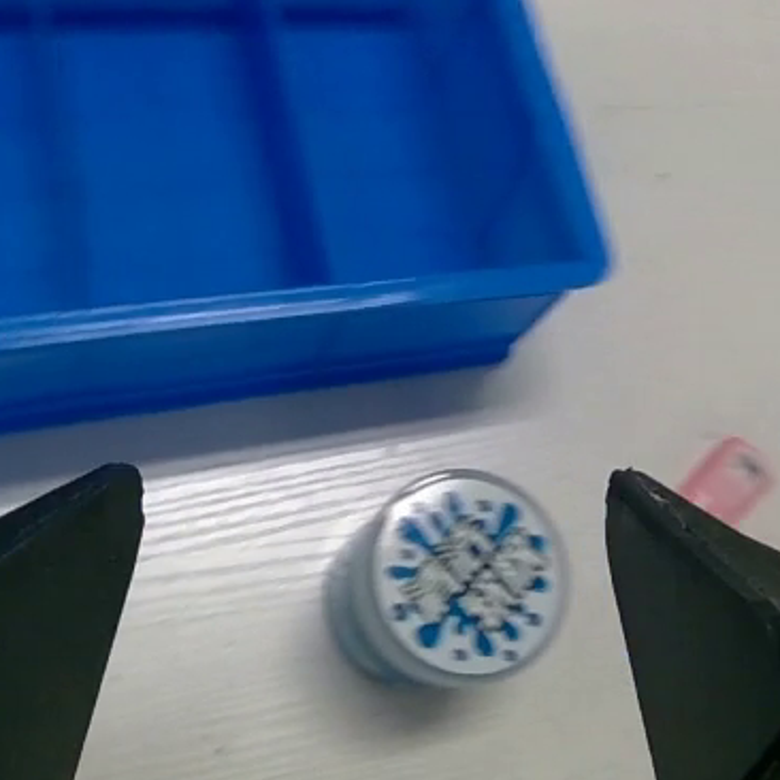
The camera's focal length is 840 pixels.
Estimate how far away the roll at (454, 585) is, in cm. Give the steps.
True size: about 6.1 cm
Endpoints: (440, 474), (468, 683)
Size in pixels = sqrt((468 - 440)^2 + (683 - 474)^2) = 211 px
Depth = focal length * true size / size in pixels = 840 * 6.1 / 211 = 24.3 cm
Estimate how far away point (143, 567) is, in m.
0.291
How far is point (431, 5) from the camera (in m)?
0.370
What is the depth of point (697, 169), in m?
0.421
